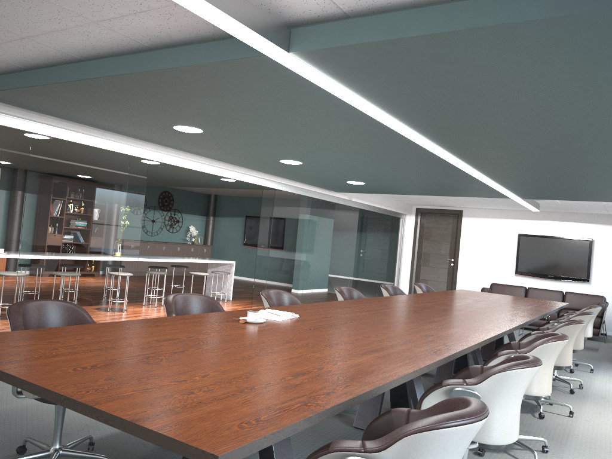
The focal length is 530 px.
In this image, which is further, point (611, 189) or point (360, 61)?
point (611, 189)

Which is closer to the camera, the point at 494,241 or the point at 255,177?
the point at 255,177

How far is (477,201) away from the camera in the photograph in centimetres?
959

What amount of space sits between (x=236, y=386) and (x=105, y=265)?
3984 mm

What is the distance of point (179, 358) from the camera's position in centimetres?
193

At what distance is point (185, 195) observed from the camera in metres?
14.1

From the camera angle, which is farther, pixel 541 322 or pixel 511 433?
pixel 541 322

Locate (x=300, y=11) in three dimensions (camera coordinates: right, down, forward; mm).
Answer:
(-25, -971, 2363)

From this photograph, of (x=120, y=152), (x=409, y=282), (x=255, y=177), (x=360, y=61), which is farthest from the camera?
(x=409, y=282)

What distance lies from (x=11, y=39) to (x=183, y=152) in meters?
2.79

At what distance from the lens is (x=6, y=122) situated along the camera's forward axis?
4305mm

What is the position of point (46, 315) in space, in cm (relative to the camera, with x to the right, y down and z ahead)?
(-129, 43, 262)

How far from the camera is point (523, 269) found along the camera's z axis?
34.0 feet

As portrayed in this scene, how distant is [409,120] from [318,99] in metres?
0.68

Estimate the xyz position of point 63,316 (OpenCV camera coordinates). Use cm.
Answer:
(-122, 44, 267)

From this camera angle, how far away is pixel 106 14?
2599 millimetres

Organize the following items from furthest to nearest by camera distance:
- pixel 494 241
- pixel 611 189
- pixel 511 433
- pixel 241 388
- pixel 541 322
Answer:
pixel 494 241 → pixel 541 322 → pixel 611 189 → pixel 511 433 → pixel 241 388

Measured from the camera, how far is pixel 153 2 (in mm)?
2415

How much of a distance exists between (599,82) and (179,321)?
7.63ft

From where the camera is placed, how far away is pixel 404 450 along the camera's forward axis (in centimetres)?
137

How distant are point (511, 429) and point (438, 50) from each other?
1636 mm

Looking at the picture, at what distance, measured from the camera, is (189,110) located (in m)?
3.80

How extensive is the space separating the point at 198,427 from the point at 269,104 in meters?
2.51
